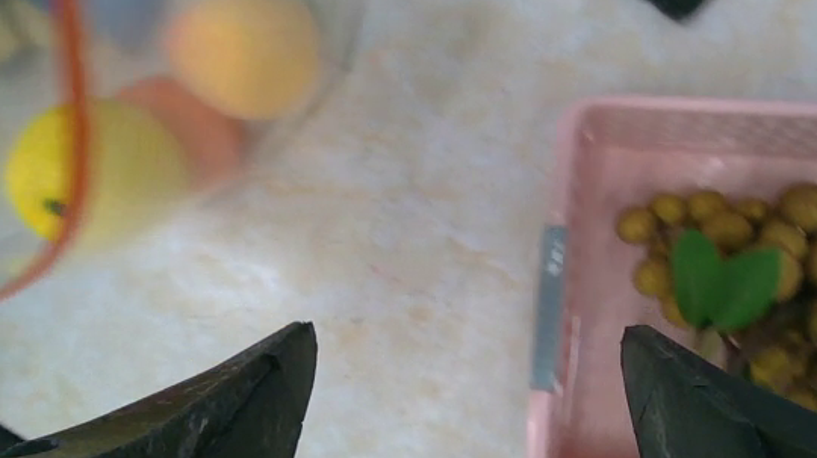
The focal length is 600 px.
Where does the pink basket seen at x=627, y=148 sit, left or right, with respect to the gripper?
Pretty sure it's right.
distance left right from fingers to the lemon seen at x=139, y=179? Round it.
17 cm left, roughly.
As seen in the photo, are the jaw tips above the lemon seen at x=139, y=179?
No.
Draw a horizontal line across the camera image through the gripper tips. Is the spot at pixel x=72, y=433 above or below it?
The spot at pixel x=72, y=433 appears below the gripper tips in the camera image.
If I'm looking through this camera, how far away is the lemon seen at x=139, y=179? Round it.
Roughly 31 cm from the viewpoint.
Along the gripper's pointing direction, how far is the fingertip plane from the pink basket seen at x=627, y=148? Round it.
Around 20 cm forward.
